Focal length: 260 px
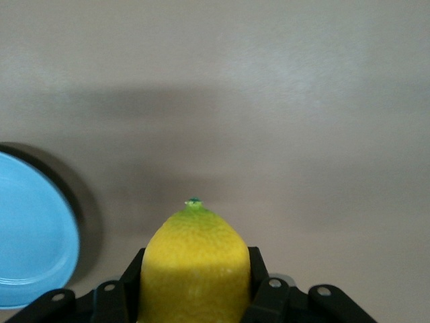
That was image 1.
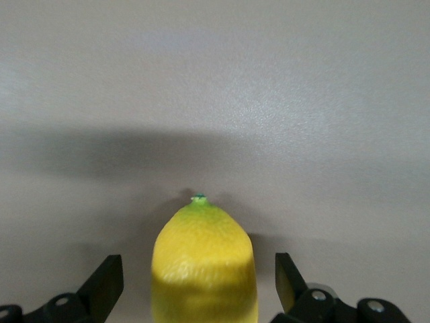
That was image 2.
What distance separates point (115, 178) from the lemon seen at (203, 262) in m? roughly 0.081 metres
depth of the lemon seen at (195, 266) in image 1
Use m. About 0.115 metres.
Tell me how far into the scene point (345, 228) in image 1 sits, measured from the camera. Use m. Its depth is about 0.306 metres.
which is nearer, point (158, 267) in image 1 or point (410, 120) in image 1 That would be point (158, 267) in image 1.
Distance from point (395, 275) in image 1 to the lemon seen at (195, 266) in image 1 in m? 0.329 metres or so.
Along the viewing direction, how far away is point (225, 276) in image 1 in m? Its depth is about 0.116 metres.
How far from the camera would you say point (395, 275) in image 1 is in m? Maybe 0.324 metres.
